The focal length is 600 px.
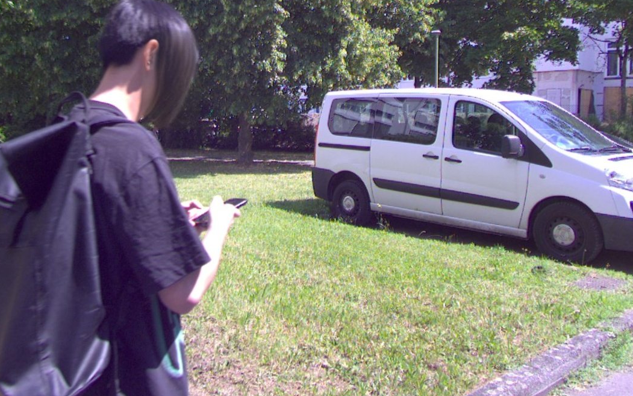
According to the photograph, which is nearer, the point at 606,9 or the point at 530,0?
the point at 606,9

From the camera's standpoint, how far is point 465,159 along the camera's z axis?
24.5 ft

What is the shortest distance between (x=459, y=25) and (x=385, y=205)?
1709 centimetres

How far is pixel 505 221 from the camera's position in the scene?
23.9ft

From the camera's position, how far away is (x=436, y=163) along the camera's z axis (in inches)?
306

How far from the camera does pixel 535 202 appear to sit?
22.9ft

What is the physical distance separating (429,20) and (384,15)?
4.02 metres

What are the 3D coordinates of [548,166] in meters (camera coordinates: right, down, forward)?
(2.48, -0.36, 6.85)

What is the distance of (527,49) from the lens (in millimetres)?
21539

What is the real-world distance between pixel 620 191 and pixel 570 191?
446 mm

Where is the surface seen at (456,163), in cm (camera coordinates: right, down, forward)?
(169, -43, 758)

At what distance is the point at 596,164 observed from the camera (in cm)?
655

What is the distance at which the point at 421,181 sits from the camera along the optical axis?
7.94 meters

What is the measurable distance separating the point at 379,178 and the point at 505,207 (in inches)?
68.4

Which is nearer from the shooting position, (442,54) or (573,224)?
(573,224)

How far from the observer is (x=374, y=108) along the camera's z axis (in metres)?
8.60

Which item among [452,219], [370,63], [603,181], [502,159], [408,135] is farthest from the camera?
[370,63]

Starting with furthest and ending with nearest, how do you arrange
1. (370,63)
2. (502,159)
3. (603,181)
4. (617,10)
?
(617,10) → (370,63) → (502,159) → (603,181)

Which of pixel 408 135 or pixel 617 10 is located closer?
pixel 408 135

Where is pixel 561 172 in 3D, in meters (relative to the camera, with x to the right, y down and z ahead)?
(2.58, -0.29, 6.77)

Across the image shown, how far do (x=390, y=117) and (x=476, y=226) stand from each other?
3.27m

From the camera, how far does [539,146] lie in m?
6.87

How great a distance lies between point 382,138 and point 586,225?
2.72 m
